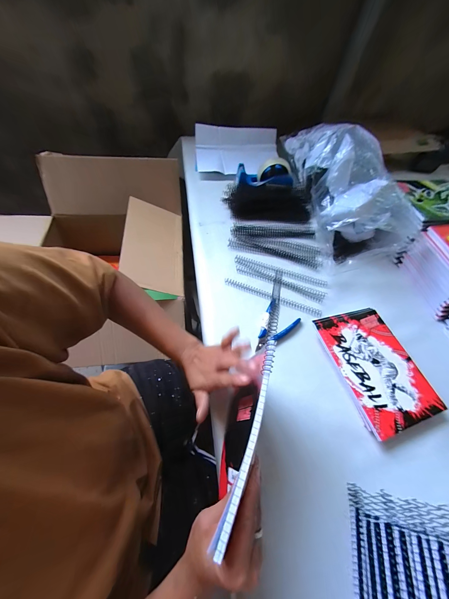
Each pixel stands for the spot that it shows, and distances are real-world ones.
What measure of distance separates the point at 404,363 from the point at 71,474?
518mm

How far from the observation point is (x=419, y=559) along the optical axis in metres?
0.232

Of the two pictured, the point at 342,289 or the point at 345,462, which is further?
the point at 342,289

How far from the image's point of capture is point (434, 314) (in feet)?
1.668

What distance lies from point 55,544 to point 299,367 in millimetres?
365

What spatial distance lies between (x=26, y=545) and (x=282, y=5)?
3.900 ft

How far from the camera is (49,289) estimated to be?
0.230 m

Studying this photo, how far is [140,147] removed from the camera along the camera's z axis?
2.711 ft

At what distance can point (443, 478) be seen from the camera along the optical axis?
342 mm

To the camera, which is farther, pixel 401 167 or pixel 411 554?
pixel 401 167

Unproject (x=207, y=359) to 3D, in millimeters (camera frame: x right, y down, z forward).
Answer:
(-25, 89, 341)

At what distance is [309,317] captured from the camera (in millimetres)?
479

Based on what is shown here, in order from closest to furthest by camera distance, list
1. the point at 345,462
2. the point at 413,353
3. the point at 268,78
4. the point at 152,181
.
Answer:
1. the point at 345,462
2. the point at 413,353
3. the point at 152,181
4. the point at 268,78

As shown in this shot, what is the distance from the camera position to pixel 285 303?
0.495 m

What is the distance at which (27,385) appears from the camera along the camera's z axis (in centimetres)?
18.4

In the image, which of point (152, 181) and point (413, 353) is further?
point (152, 181)

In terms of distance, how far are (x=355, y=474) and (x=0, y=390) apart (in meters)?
0.443

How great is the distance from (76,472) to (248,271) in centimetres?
44.3

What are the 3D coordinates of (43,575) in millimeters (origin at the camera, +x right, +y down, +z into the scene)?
(-132, 201, 166)

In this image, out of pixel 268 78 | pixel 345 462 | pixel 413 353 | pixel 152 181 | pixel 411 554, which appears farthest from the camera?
pixel 268 78

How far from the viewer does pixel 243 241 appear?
0.582 m

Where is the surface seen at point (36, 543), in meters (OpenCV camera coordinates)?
(-0.139, 0.180, 0.168)

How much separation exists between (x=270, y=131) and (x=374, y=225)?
19.90 inches
